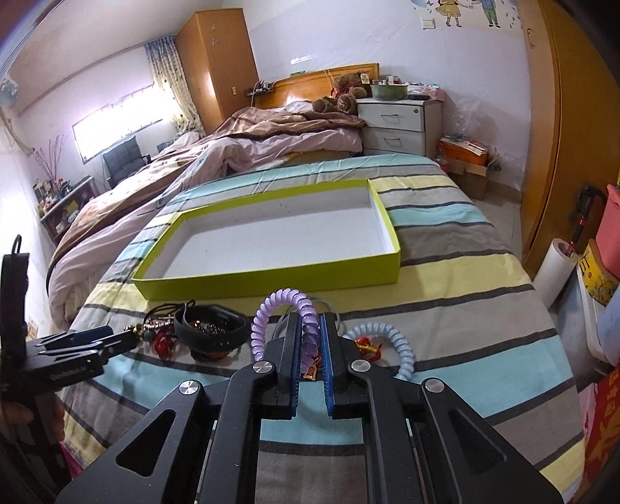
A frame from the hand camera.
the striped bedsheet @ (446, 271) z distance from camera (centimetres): 19.0
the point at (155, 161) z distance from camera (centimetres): 166.0
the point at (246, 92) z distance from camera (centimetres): 201.6
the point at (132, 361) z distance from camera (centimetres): 17.0
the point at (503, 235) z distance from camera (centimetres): 90.1
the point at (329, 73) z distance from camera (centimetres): 144.9
